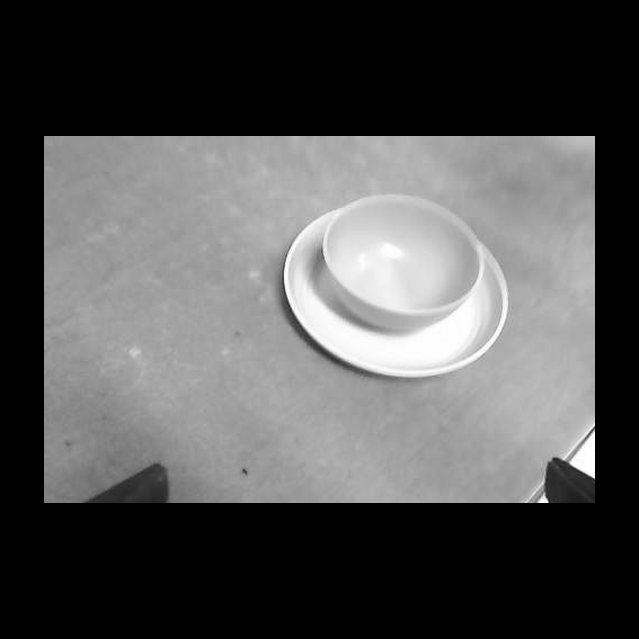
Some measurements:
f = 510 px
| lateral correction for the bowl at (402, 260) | 41 mm to the right |
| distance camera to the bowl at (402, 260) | 487 mm |
